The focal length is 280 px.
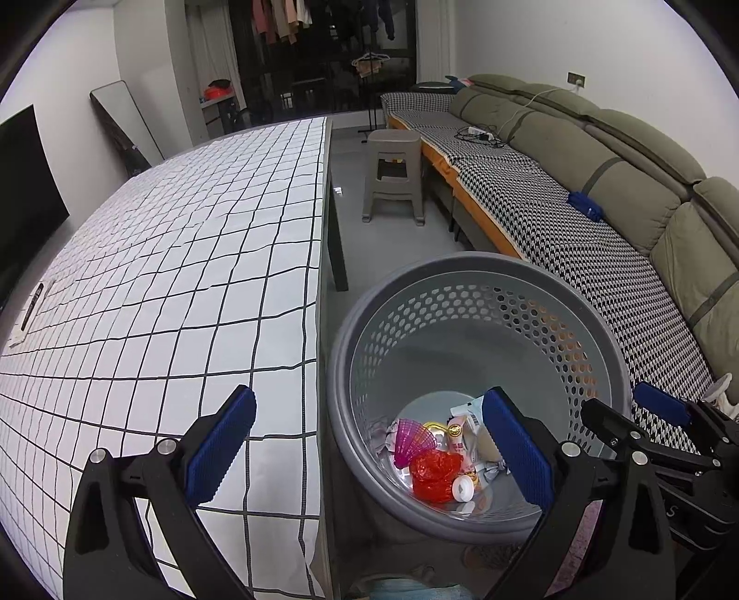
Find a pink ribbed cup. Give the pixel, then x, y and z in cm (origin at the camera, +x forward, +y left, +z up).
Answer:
[414,441], at (35.9, -6.1, -18.3)

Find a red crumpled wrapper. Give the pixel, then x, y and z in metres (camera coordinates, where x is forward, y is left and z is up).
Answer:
(434,473), at (0.310, -0.083, -0.209)

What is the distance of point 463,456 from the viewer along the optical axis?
0.333 meters

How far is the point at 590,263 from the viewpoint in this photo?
2.101ft

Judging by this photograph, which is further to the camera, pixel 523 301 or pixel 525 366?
pixel 525 366

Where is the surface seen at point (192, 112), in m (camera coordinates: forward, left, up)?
(1.567, 1.456, 1.618)

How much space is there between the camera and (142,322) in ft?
0.697

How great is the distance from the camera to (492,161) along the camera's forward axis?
1144 mm

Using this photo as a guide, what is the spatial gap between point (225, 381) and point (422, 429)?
0.293 meters

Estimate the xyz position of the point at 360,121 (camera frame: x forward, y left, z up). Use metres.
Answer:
(3.067, 0.112, 2.408)

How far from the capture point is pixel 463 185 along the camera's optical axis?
1066 millimetres

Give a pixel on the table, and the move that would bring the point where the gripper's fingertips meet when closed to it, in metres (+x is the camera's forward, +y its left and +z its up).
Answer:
(162, 277), offset (0.125, 0.233, 0.070)

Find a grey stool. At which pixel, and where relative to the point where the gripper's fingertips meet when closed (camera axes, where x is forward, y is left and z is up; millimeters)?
(393,173), offset (1355, -135, 807)

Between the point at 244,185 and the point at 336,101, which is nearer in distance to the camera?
the point at 244,185

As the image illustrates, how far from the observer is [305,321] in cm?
19.5

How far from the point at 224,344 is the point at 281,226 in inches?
6.12

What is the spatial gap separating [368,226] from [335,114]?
2455 mm

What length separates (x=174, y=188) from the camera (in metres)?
0.464

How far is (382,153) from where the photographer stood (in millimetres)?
1343

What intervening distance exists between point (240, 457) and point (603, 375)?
0.984 ft

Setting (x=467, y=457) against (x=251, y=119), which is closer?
(x=467, y=457)

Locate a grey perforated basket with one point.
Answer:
[596,323]

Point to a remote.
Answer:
(32, 307)
